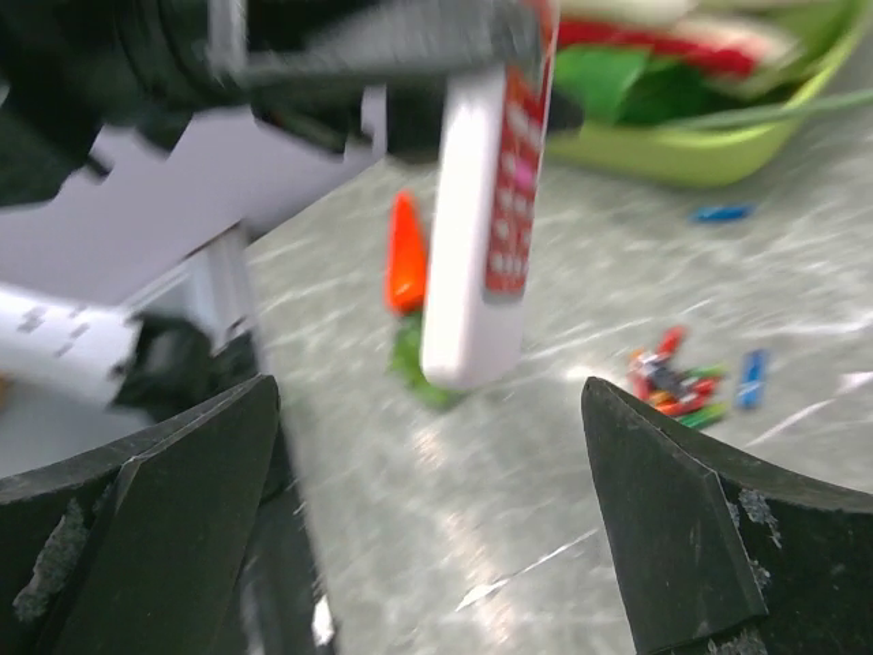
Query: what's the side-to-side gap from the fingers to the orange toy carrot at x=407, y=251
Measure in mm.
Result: 36mm to the left
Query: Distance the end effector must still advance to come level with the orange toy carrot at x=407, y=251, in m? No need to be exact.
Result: 0.31m
